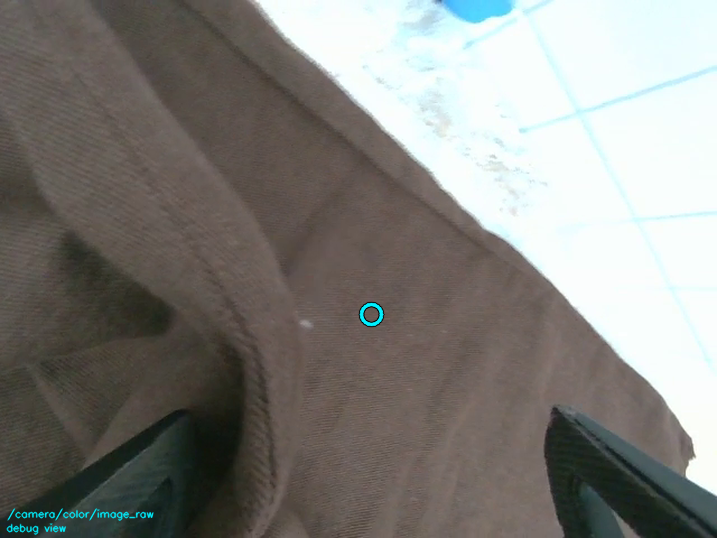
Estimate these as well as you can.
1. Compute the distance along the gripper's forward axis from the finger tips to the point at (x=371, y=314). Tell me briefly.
0.108 m forward.
